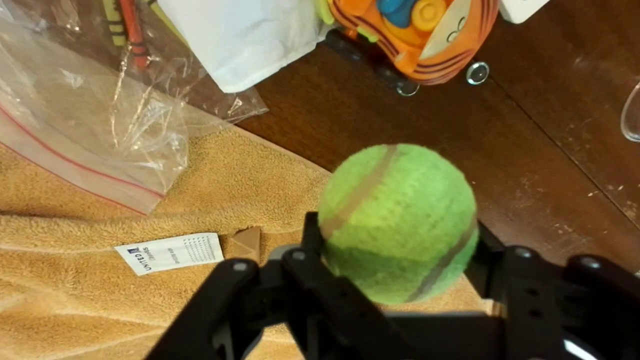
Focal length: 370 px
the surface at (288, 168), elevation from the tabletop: 0.000 meters
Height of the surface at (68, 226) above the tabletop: 0.030 meters
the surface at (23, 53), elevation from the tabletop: 0.042 meters
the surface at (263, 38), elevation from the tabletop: 0.030 meters
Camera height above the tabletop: 0.276 meters
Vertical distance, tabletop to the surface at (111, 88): 0.041 meters
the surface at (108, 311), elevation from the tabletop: 0.023 meters
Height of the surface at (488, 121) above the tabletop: 0.000 meters
